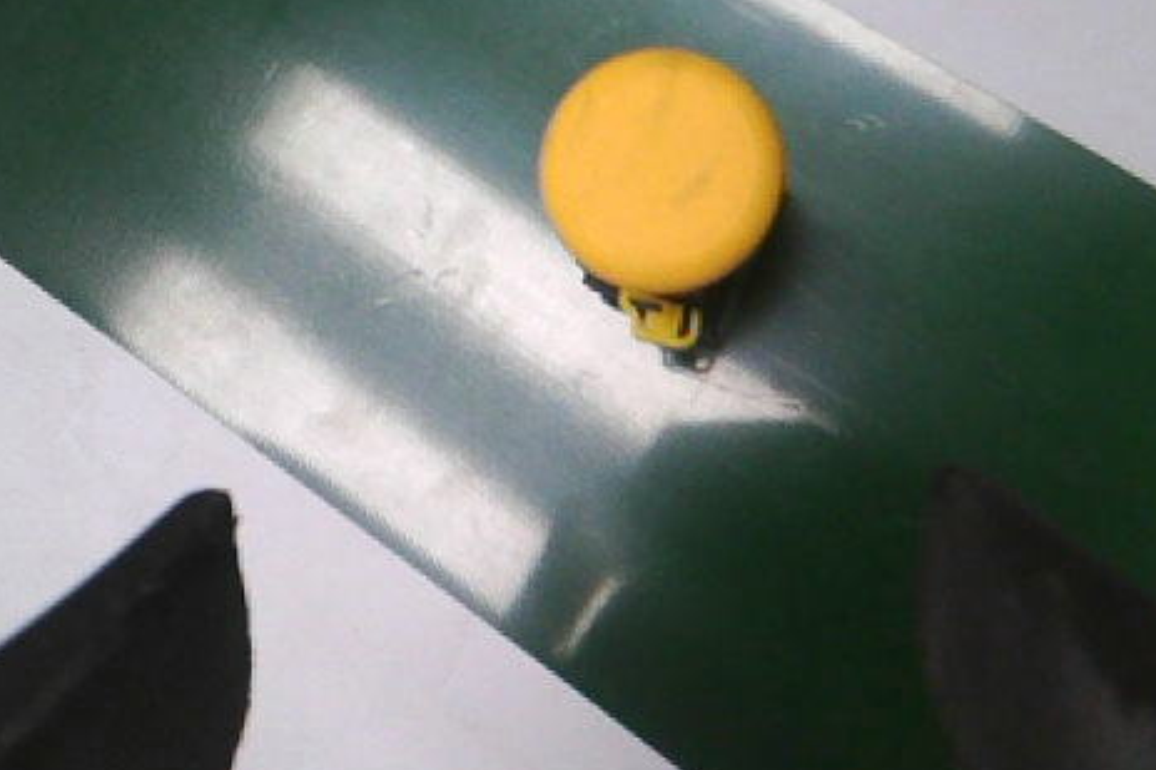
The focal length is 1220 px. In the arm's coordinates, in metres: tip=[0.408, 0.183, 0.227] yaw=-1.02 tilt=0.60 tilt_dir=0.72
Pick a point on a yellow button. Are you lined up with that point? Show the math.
Yellow button: at (663, 163)
Going straight down, the gripper lands at: (684, 552)
Error right in the image ≈ 0.003 m
Error up in the image ≈ 0.060 m
Image right, in the arm's axes = (cos(yaw), sin(yaw)) = (cos(-1.02), sin(-1.02)) = (0.523, -0.852)
Image up, in the arm's axes = (-sin(yaw), cos(yaw)) = (0.852, 0.523)
Move = error right × image right + error up × image up = 0.003 × (0.523, -0.852) + 0.060 × (0.852, 0.523) = (0.053, 0.029) m
Goal = tip + move = (0.408, 0.183) + (0.053, 0.029) = (0.461, 0.212) m
Length of the move = √(0.053² + 0.029²) = 0.060 m
Lined up (within 0.02 m)? 0.060 ≥ 0.02, so no
